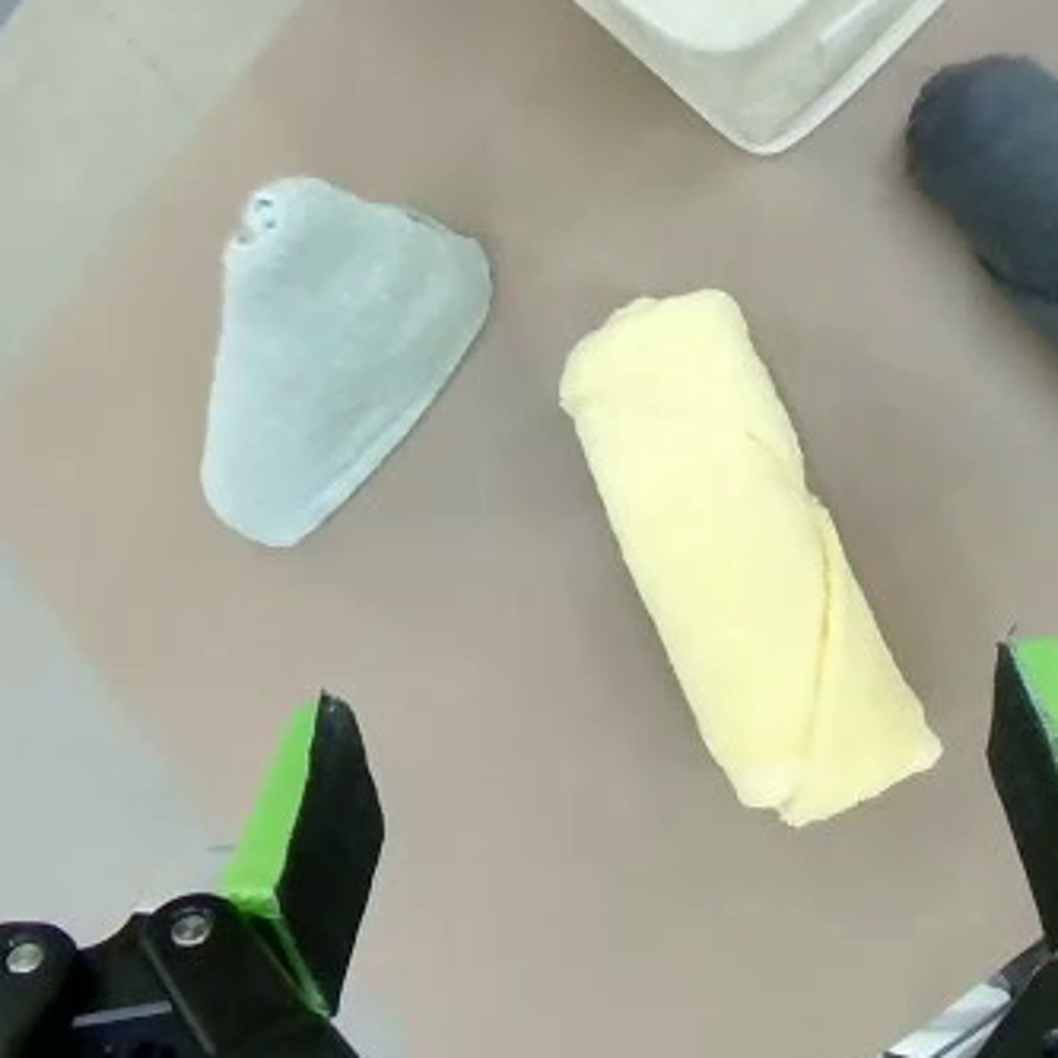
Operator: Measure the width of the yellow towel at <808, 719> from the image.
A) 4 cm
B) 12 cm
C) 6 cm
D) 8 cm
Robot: D)
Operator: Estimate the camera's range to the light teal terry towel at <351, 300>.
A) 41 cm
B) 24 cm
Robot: A)
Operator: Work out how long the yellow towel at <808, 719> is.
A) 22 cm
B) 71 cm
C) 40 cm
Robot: A)
